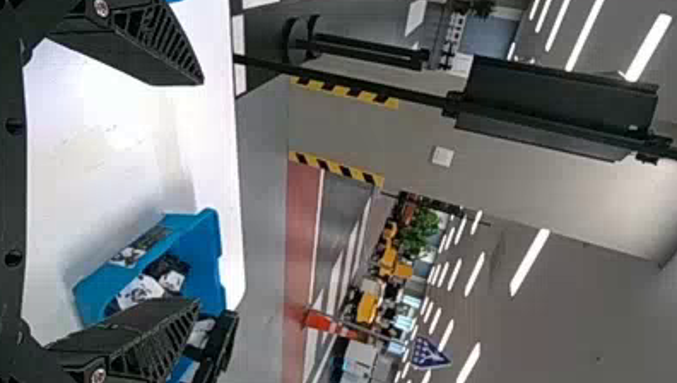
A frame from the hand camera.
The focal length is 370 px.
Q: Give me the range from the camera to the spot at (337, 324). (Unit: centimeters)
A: 511.7 cm
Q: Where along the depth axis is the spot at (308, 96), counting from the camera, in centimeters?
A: 264.4 cm
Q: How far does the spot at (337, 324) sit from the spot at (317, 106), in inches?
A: 136.6 in
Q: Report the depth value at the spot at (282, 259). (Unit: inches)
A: 142.4 in
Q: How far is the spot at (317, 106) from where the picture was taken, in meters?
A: 2.662 m
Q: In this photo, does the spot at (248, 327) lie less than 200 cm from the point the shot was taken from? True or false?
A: false
